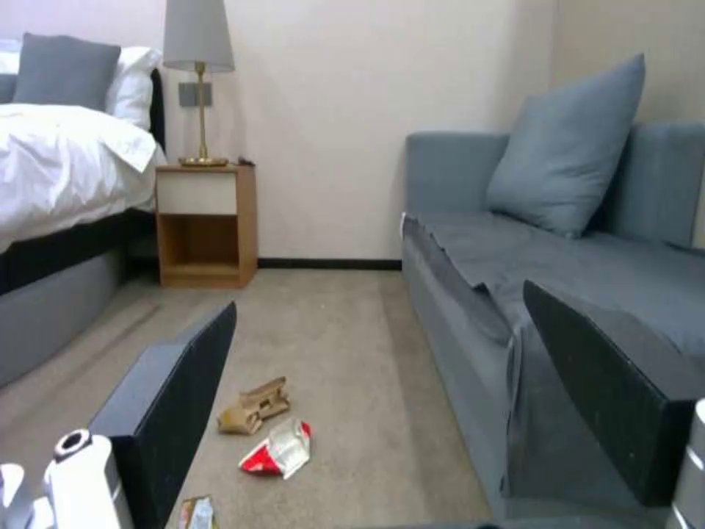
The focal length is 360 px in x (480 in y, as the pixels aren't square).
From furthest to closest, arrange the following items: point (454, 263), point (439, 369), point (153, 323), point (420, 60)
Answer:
point (420, 60) > point (153, 323) > point (439, 369) > point (454, 263)

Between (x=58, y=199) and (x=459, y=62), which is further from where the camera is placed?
(x=459, y=62)

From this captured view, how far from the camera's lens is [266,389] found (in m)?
0.915

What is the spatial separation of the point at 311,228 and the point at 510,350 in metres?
1.599

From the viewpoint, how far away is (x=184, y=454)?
0.280 feet

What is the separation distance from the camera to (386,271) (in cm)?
205.9

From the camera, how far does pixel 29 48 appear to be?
5.109ft

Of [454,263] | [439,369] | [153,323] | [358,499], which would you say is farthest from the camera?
[153,323]

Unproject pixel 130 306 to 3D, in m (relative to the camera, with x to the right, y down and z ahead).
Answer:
(-0.934, 0.144, 1.511)

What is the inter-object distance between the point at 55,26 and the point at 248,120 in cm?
104.0

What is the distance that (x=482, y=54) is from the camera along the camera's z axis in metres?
1.897

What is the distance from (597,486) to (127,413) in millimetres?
658

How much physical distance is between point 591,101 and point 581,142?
0.343ft

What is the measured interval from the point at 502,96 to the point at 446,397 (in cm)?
144.3

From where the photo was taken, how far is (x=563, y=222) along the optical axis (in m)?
1.194

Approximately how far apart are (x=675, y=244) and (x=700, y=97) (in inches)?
13.50

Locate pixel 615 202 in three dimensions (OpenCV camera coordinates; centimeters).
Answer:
(89.8, -15.0, 121.9)

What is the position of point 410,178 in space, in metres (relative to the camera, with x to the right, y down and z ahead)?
(0.296, -0.314, 1.840)

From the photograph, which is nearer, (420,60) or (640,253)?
(640,253)

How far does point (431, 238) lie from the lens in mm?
1125

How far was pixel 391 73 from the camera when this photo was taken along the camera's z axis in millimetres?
1910

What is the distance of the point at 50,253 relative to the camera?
1.152 metres

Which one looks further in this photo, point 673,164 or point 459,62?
point 459,62
